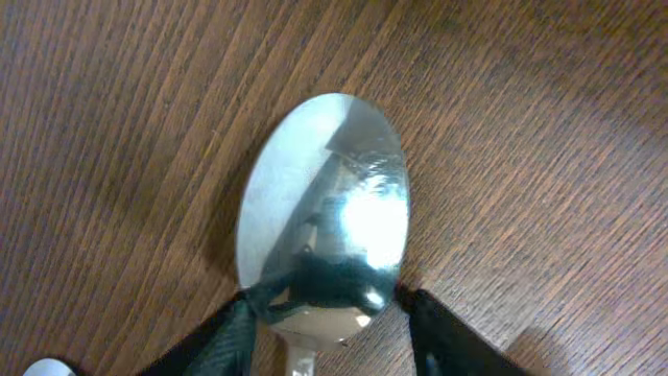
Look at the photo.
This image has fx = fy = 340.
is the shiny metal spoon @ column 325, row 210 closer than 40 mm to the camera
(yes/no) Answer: no
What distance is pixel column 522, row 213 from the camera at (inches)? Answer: 3.5 in
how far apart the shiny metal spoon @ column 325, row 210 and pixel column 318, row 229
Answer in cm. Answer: 0.5 cm
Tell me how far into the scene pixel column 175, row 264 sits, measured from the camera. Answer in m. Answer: 0.108 m
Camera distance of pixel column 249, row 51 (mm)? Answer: 87 mm
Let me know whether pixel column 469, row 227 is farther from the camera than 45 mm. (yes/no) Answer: yes
